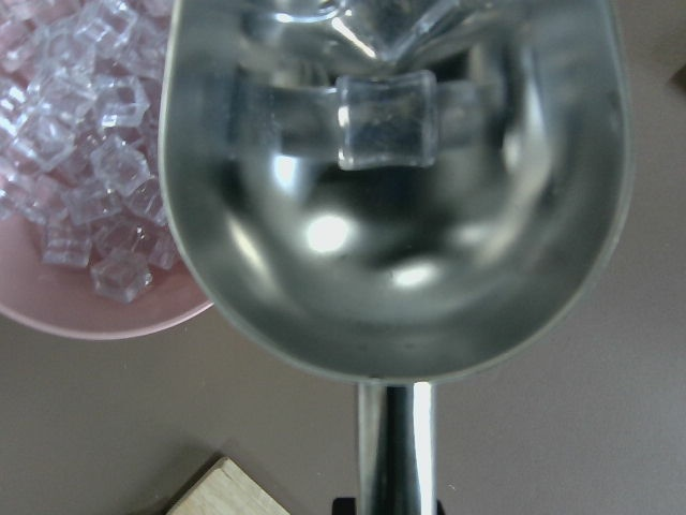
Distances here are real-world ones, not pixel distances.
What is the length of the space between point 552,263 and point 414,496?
7.7 cm

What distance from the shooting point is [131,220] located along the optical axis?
0.29 meters

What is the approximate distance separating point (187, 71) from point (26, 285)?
7.06 inches

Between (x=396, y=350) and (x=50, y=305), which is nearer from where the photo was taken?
(x=396, y=350)

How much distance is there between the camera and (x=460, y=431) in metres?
0.34

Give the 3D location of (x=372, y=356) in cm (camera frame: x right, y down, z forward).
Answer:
(0.6, 2.3, 11.4)

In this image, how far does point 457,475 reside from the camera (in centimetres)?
34.2

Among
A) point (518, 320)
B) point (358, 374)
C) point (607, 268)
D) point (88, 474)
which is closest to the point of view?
point (358, 374)

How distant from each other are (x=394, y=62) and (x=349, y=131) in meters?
0.02

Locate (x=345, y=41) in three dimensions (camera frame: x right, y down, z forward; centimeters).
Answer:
(0.0, -5.9, 13.6)

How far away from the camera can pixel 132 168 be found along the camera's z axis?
276mm

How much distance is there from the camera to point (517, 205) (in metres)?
0.14

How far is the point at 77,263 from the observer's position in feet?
0.91

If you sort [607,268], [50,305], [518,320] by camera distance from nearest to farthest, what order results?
[518,320] → [50,305] → [607,268]

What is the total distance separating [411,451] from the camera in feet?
0.32

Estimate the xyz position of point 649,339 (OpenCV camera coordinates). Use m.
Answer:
(0.203, 0.056, 0.329)

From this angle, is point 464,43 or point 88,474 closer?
point 464,43

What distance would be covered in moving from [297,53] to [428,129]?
42 mm

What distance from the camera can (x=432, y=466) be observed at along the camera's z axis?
99 millimetres

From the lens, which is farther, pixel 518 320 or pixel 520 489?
pixel 520 489

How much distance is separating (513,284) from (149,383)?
0.29 meters

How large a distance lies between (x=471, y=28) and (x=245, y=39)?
0.206 ft

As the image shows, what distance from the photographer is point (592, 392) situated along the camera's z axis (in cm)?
33.3
